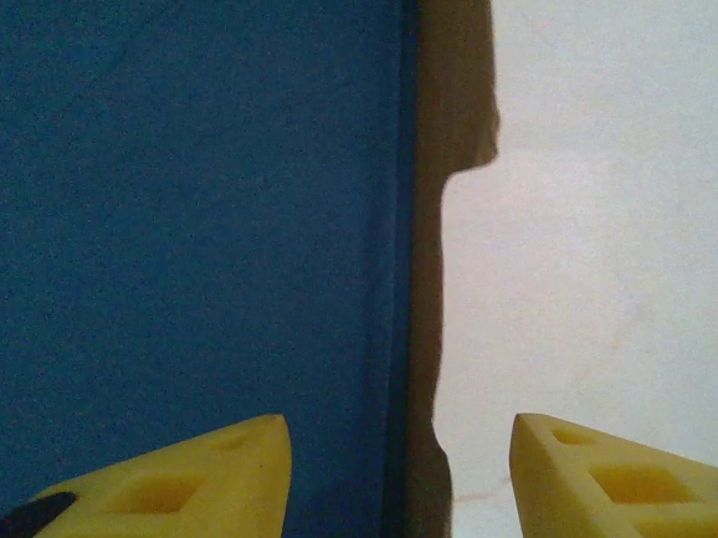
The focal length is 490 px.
**Question:** The blue board at (180, 209) is the target. How far do I shift sideways and vertically to align?
**Answer:** Shift 6.6 centimeters to the left and 2.1 centimeters up.

**Question:** Tell me how much farther the gripper must advance to line up with the blue board at (180, 209).
**Answer:** 6.9 centimeters along the approach axis.

